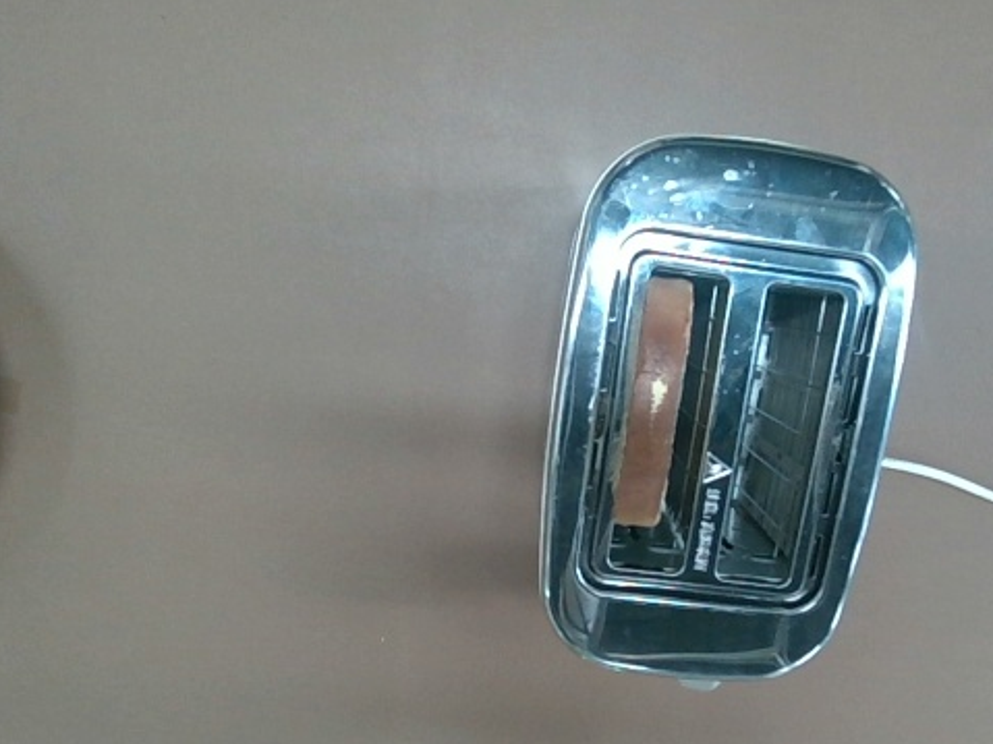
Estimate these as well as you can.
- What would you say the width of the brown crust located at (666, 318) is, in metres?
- Just about 0.019 metres.
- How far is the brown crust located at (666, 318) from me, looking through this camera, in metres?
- Close to 0.313 metres.
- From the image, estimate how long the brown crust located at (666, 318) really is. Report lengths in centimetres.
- Probably 10.2 centimetres.
